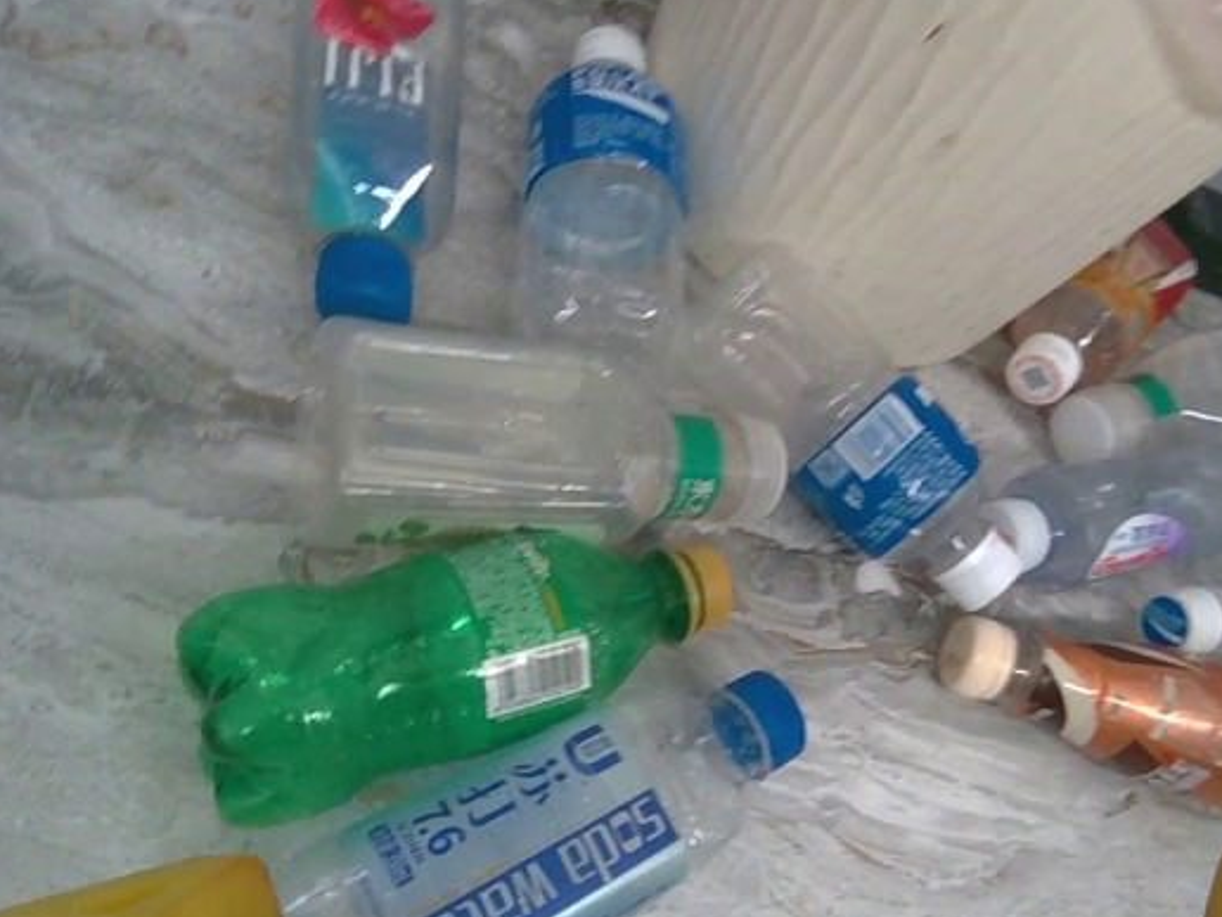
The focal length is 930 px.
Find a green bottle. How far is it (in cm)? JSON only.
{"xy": [436, 659], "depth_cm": 24.4}
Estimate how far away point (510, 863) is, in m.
0.233
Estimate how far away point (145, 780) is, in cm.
25.5
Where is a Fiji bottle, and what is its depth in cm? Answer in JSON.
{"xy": [377, 46], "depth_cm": 31.5}
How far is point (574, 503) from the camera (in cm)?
28.8
